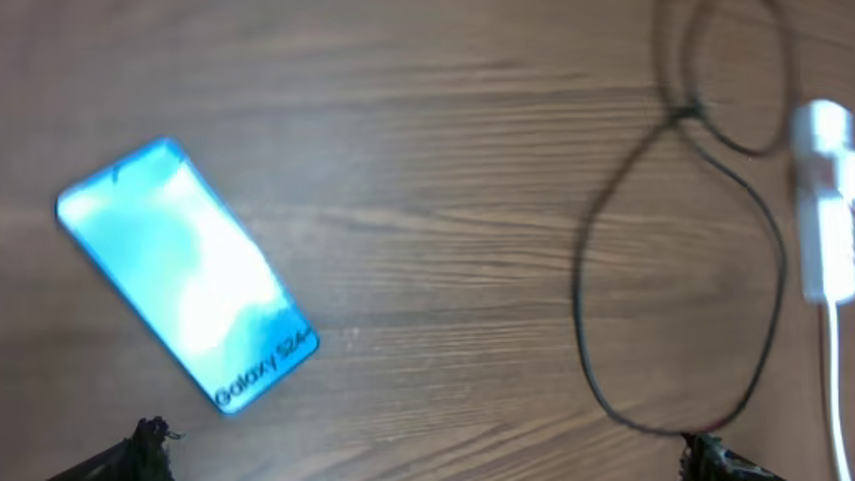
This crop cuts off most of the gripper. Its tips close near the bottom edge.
Prompt: Could you estimate how far the phone @ (184, 294) is from the fingertips of the gripper?
Response: 26.4 cm

